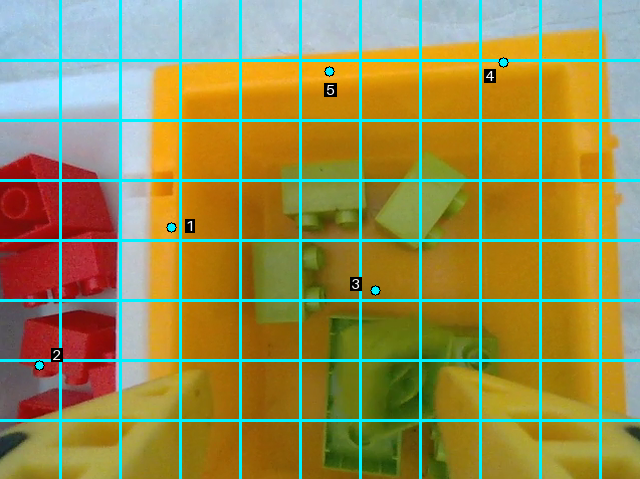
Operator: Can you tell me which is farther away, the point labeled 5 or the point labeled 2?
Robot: The point labeled 2, I'd say.
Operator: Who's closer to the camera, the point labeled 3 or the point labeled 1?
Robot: Closer: the point labeled 1
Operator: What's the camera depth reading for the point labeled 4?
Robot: About 3.9 in from the camera.
